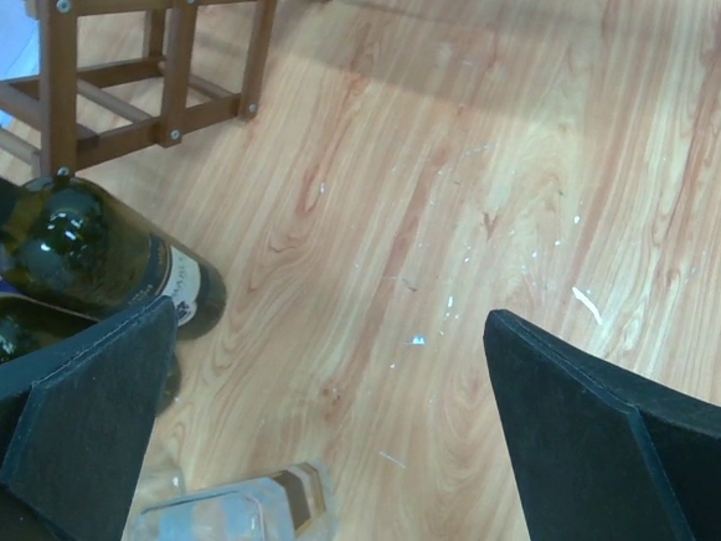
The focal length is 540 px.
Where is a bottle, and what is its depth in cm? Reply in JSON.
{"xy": [82, 254], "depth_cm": 28.8}
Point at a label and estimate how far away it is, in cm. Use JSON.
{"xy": [184, 271], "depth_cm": 38.0}
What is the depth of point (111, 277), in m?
0.31
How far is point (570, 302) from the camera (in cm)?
42.5
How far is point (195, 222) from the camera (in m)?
0.50
